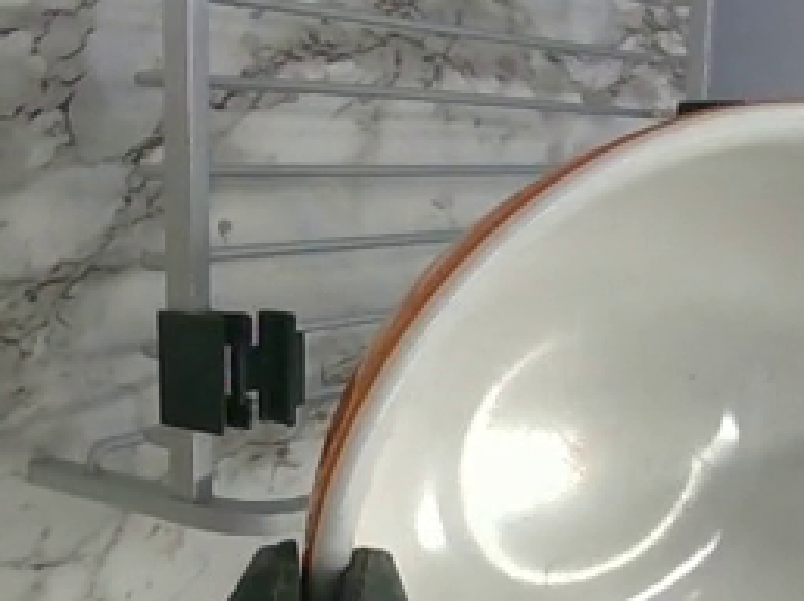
To centre the black clip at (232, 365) in the frame, would a left or right pan of the camera help?
Answer: Left.
Does dragging the white bowl at (708, 449) leftward take it away from the middle of the image?
Answer: No.
